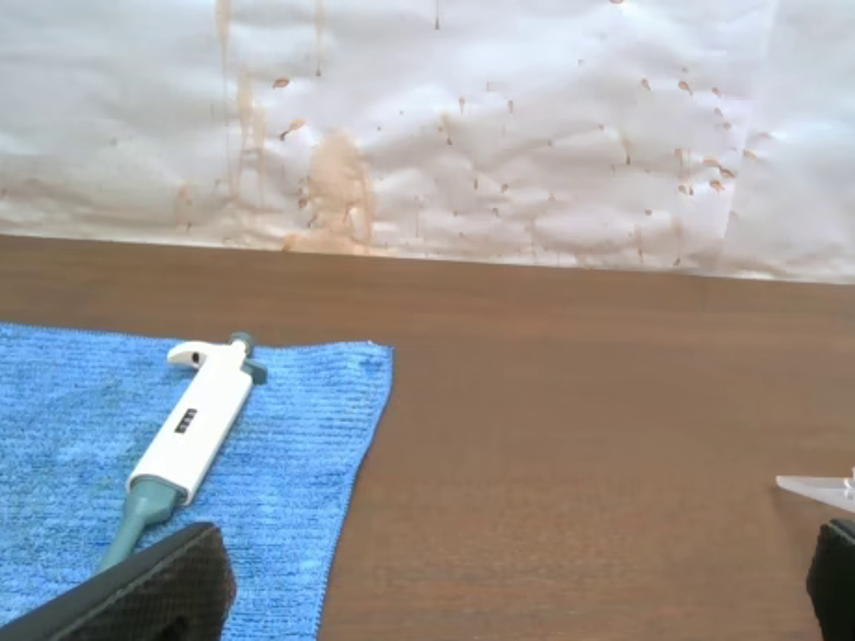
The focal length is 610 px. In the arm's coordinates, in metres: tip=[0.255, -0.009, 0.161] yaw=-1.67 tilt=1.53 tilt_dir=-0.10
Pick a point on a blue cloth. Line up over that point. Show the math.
Blue cloth: pixel (49, 400)
Where the gripper would land: below the picture
Error right in the picture ≈ -0.284 m
Error up in the picture ≈ 0.220 m
Picture right, in the arm's axes = (cos(yaw), sin(yaw)) = (cos(-1.67), sin(-1.67)) = (-0.099, -0.995)
Picture up, in the arm's axes = (-sin(yaw), cos(yaw)) = (0.995, -0.099)
Move = error right × picture right + error up × picture up = -0.284 × (-0.099, -0.995) + 0.220 × (0.995, -0.099) = (0.247, 0.261) m
Goal = tip + move = (0.255, -0.009) + (0.247, 0.261) = (0.502, 0.252) m
Distance to move = √(0.247² + 0.261²) = 0.359 m
Already lined up (within 0.02 m)? 0.359 ≥ 0.02, so no
